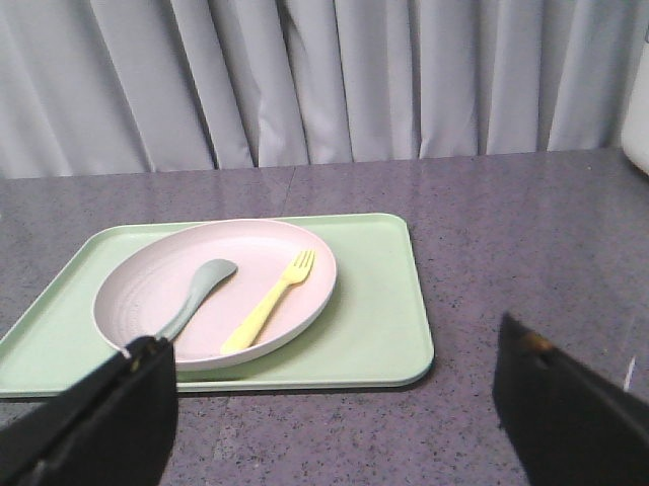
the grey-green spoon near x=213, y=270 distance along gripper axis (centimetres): 36.3
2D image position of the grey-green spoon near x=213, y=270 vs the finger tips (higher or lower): higher
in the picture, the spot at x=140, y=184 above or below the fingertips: above
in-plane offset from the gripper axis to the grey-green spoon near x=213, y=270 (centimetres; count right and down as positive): [-11.5, 14.5]
